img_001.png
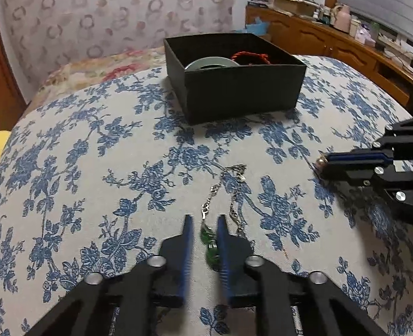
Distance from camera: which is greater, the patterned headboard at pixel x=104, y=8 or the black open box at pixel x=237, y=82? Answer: patterned headboard
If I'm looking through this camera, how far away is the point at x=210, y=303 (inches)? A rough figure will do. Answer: 4
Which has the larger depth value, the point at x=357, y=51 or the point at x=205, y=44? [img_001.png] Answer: point at x=357, y=51
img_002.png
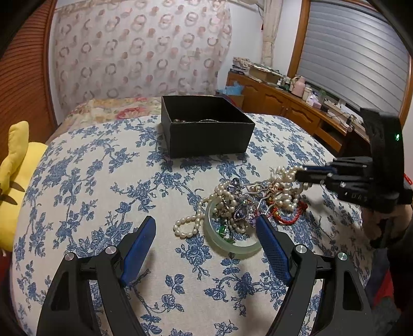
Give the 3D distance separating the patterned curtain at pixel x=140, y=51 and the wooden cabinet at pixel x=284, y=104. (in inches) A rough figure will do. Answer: 68
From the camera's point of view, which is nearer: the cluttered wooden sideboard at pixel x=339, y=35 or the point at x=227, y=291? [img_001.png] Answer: point at x=227, y=291
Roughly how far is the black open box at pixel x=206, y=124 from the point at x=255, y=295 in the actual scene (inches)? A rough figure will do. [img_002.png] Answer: 8
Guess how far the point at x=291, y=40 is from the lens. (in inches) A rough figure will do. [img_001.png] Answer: 55
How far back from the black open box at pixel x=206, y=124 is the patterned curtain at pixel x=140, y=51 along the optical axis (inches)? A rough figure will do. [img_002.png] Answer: 44
